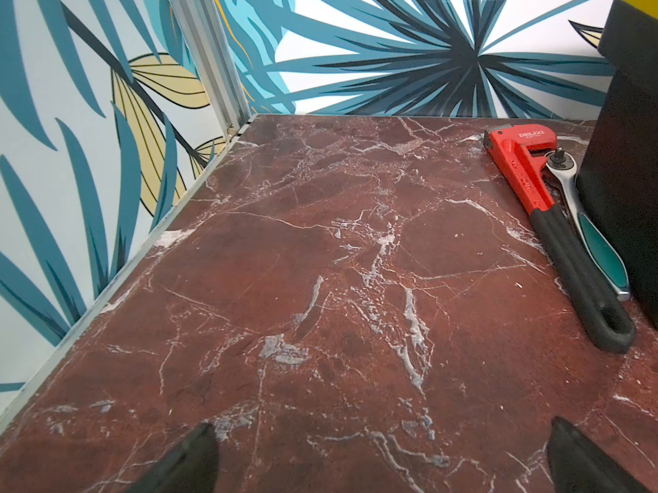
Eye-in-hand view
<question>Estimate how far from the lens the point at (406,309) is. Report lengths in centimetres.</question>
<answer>Maybe 21.6 cm.</answer>
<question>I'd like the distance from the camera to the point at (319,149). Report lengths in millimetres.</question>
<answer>Somewhere near 369 mm.</answer>
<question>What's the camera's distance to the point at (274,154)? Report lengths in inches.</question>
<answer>It's roughly 14.8 in from the lens.</answer>
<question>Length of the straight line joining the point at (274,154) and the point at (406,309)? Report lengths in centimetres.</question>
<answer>Roughly 23.4 cm.</answer>
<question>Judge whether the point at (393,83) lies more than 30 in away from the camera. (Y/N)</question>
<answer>N</answer>
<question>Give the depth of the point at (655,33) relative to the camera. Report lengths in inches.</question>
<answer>It's roughly 5.7 in from the lens.</answer>
